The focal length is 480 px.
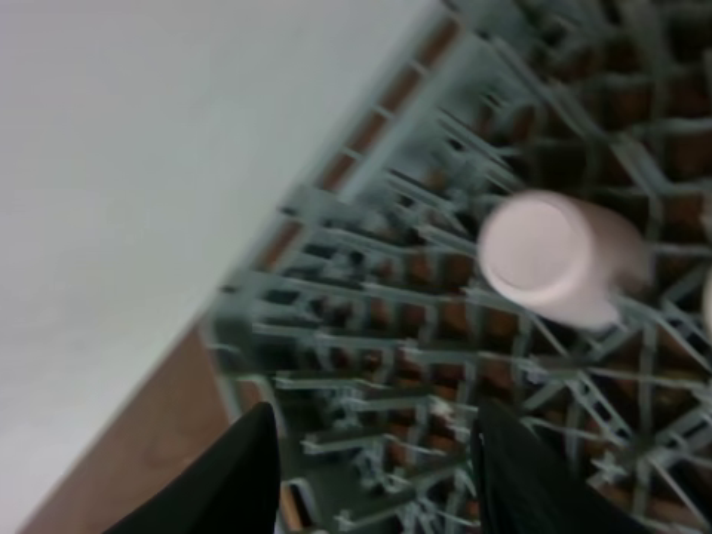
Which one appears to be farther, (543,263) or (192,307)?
(192,307)

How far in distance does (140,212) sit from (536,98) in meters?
0.365

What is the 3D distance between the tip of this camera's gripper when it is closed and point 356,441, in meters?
0.285

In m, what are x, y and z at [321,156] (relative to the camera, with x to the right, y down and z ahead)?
(-0.026, -0.083, 0.361)

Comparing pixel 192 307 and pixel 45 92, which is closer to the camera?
pixel 45 92

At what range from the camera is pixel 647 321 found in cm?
27.3

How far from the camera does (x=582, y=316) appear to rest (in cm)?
25.8

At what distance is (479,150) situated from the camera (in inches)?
14.37

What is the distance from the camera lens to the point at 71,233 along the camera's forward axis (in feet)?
1.479

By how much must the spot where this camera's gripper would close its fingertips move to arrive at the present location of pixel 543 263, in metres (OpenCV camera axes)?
(0.088, -0.036, 0.134)

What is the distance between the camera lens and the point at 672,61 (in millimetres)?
288

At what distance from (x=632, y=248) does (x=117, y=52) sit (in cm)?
36.2

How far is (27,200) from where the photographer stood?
0.409 metres

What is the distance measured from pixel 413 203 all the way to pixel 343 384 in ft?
0.531

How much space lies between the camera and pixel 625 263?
240 mm

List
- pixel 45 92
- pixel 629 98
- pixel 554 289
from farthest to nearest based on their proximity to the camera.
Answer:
pixel 45 92 > pixel 629 98 > pixel 554 289

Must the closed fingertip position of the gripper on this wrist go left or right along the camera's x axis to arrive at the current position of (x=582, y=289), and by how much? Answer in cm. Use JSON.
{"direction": "right", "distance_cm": 10.5}

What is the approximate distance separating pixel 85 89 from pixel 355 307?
270mm

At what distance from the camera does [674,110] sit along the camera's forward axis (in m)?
0.284

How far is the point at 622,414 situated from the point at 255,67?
1.198 feet

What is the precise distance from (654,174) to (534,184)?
7.4 cm

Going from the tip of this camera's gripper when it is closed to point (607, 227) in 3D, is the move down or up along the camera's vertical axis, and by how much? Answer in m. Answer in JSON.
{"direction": "up", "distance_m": 0.054}

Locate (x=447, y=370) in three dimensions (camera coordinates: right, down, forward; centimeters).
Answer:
(7.0, 7.8, 36.5)

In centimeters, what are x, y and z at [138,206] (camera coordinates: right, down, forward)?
(-20.6, -5.7, 45.9)

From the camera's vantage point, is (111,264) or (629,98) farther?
(111,264)

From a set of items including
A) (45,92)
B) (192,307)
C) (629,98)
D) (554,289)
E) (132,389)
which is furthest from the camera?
(132,389)

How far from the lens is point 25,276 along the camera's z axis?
467 mm
